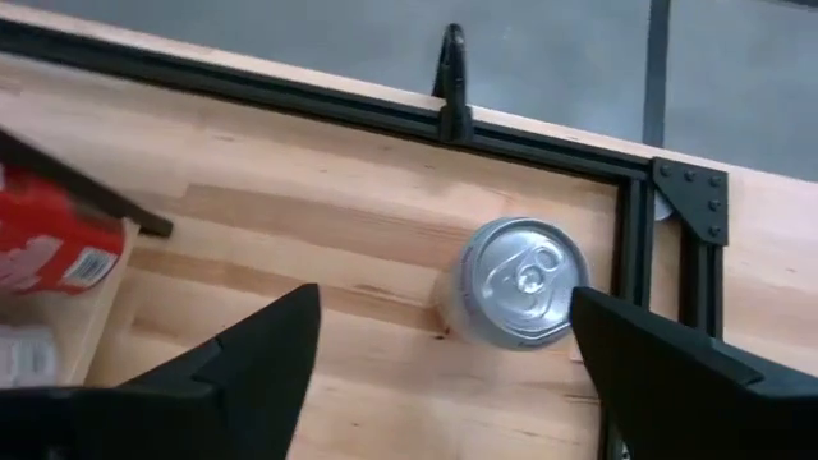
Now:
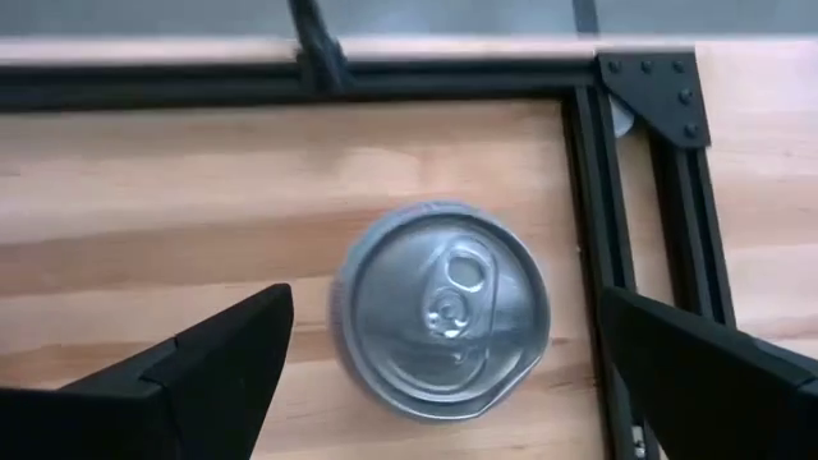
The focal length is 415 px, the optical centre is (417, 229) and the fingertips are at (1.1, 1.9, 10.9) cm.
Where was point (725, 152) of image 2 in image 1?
[738, 256]
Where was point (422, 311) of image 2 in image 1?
[516, 273]
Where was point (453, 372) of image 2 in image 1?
[526, 312]
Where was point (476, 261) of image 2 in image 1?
[554, 255]
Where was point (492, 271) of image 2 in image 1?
[561, 264]
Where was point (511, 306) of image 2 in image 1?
[568, 286]
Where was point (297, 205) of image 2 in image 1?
[411, 211]
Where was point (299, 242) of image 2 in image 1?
[407, 237]
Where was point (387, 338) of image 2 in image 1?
[493, 284]
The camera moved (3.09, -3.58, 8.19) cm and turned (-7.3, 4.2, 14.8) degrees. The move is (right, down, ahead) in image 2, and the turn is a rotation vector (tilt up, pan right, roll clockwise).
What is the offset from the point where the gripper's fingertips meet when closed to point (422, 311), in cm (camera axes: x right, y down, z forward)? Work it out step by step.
Same point in image 1: (516, 273)
Lens distortion: small
With the camera's turn undone = (516, 273) rotated by (7.3, -4.2, -14.8) degrees = (486, 198)
Parallax in y = 198 - 311 = -113 px
Pixels from centre = 198 - 229 = -31 px
Depth = (focal length * move down - pixels from centre * move ahead) / parallax = (415 * (-3.58) - (-31) * 8.19) / (-113) = (-1485.7 - (-253.89)) / (-113) = -1231.81 / (-113) = 10.9 cm
Right of the camera = (x - centre x) * depth / focal length = (422 - 417) * 10.9 / 415 = 0.1 cm
Down from the camera = (y - centre y) * depth / focal length = (311 - 229) * 10.9 / 415 = 2.2 cm
From the fingertips = (right, down, depth) - fingertips = (0.1, 2.2, 10.9) - (1.1, 1.9, 10.9) = (-1.0, 0.3, 0.0) cm
Between the fingers? yes
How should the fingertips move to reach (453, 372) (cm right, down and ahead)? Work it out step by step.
Same point in image 1: (526, 312)
Lens distortion: small
With the camera's turn undone = (526, 312) rotated by (7.3, -4.2, -14.8) degrees = (503, 232)
Parallax in y = 232 - 372 = -140 px
Pixels from centre = 232 - 229 = 3 px
Depth = (focal length * move down - pixels from centre * move ahead) / parallax = (415 * (-3.58) - 3 * 8.19) / (-140) = (-1485.7 - 24.57) / (-140) = -1510.27 / (-140) = 10.8 cm
Right of the camera = (x - centre x) * depth / focal length = (453 - 417) * 10.8 / 415 = 0.9 cm
Down from the camera = (y - centre y) * depth / focal length = (372 - 229) * 10.8 / 415 = 3.7 cm
From the fingertips = (right, down, depth) - fingertips = (0.9, 3.7, 10.8) - (1.1, 1.9, 10.9) = (-0.2, 1.8, -0.1) cm
Between the fingers? maybe
